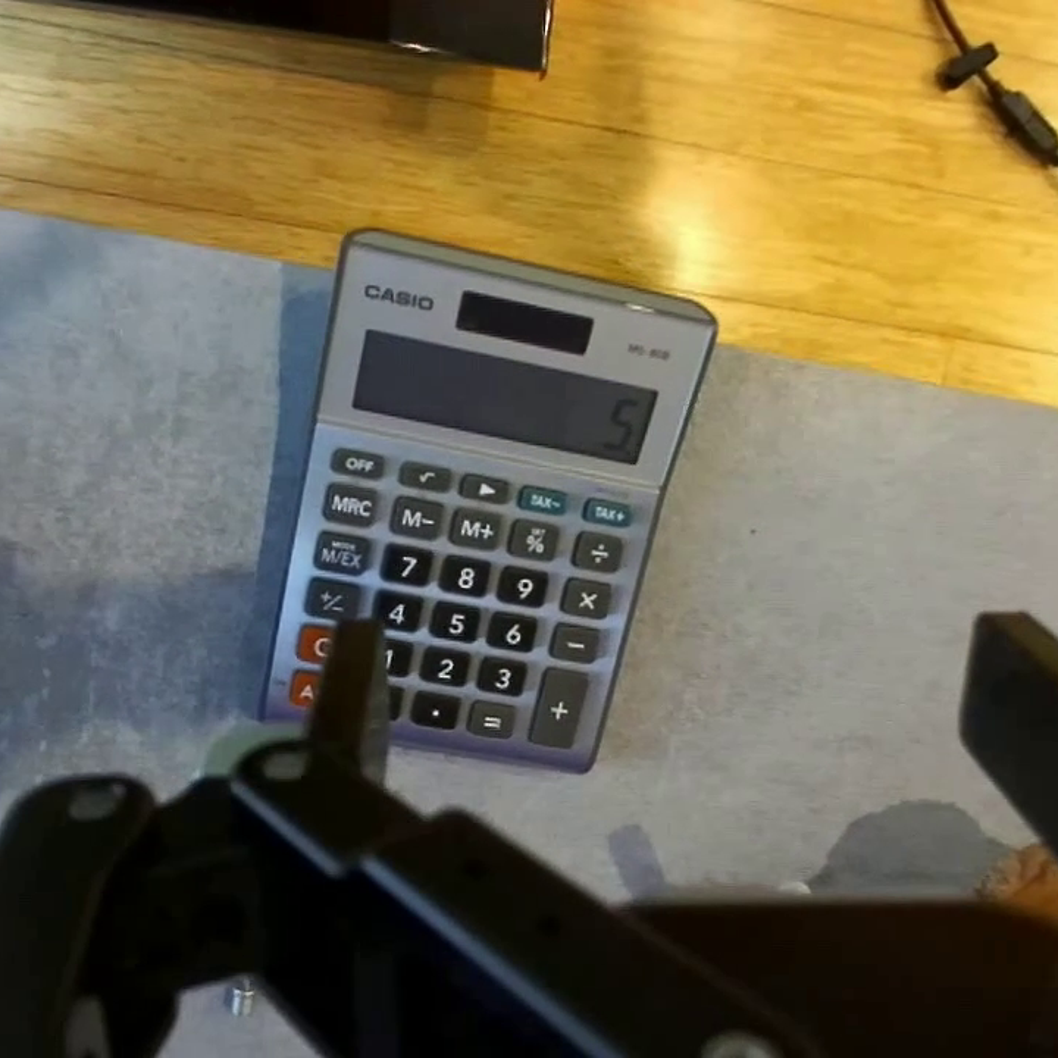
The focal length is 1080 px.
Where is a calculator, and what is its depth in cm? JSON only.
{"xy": [515, 369], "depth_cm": 29.5}
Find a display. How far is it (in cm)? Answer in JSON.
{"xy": [429, 384], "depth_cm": 29.5}
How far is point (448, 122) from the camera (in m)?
0.303
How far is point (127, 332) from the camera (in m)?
0.301
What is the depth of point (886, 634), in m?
0.345
